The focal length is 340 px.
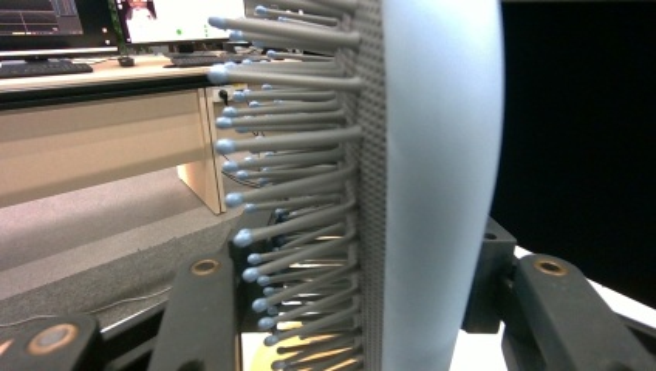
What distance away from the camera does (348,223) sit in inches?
2.75

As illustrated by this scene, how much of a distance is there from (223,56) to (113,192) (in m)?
1.065

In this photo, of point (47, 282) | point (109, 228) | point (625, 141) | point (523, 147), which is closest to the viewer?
point (625, 141)

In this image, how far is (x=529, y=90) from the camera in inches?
19.50

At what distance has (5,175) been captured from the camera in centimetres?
118.0

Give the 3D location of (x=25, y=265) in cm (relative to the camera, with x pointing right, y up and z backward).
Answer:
(-129.1, -33.9, -142.3)

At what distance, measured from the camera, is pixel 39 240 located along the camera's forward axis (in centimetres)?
157.7

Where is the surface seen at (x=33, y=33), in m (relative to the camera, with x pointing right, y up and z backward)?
(-1.218, 0.632, -1.381)

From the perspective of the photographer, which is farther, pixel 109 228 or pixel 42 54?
pixel 109 228

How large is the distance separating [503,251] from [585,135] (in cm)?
52.0

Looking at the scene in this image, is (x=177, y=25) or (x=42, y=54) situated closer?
(x=42, y=54)

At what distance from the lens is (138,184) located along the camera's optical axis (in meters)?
2.114

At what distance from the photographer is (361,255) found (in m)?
0.070

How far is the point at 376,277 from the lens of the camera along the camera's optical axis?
64 mm

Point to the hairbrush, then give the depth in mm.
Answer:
(433,178), 49 mm

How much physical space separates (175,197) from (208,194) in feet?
0.884

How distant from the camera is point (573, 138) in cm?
48.3

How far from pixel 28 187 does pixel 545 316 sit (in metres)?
1.644
